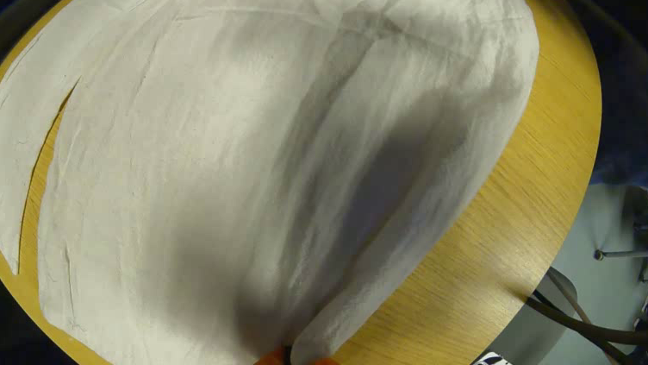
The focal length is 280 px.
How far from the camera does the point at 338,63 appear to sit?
123mm

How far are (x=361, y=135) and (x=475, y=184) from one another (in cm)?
6.0

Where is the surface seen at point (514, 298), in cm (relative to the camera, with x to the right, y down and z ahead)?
(11.5, 6.9, 12.1)

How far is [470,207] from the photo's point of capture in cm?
12.1

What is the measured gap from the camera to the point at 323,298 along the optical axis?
0.122 m

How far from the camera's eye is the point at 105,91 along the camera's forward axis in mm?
120

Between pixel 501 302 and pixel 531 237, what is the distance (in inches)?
1.79

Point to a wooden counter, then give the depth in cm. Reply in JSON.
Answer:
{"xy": [508, 242], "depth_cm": 12.1}

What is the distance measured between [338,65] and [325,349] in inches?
6.21

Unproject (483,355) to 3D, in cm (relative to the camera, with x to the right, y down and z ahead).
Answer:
(35.9, 38.5, 40.2)

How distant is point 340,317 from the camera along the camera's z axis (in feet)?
0.383

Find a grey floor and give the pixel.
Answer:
(603, 268)

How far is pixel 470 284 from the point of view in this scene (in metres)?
0.121

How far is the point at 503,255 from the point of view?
0.397 feet

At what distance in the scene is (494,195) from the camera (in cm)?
12.1

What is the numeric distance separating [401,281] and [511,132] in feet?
0.347
